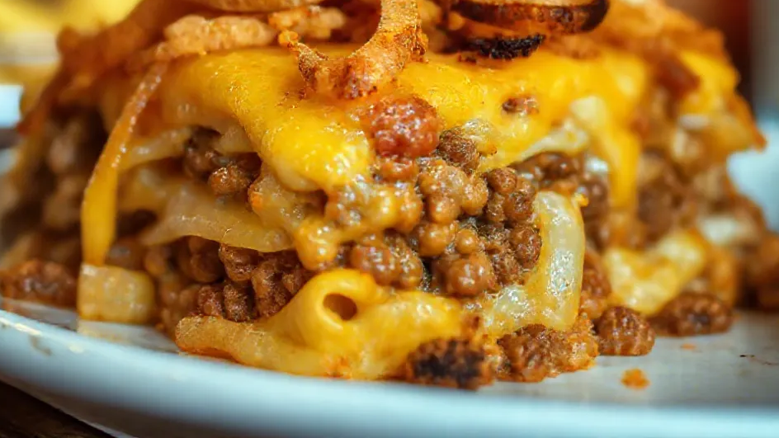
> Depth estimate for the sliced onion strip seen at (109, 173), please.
about 21.5 centimetres
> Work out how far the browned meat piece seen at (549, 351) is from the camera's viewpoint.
about 19.2 centimetres
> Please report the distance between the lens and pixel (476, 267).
about 19.5 centimetres
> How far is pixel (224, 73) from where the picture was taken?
about 20.2 centimetres
